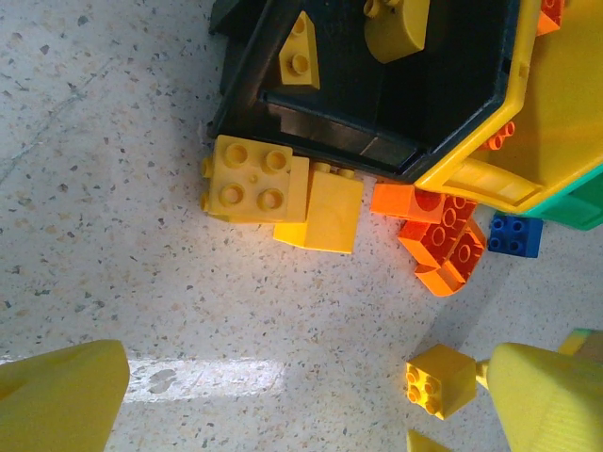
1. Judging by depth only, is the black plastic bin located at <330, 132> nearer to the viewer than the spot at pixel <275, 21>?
Nope.
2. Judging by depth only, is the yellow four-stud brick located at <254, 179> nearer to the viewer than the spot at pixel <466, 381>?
Yep.
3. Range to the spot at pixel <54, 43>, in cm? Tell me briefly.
The camera is separated from the spot at pixel <54, 43> by 14 cm.
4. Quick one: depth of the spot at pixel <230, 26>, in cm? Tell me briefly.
Along the camera's viewing axis, the spot at pixel <230, 26> is 16 cm out.
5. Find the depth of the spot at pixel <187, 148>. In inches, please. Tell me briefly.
The spot at pixel <187, 148> lies at roughly 7 in from the camera.
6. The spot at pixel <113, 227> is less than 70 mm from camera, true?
Nope.
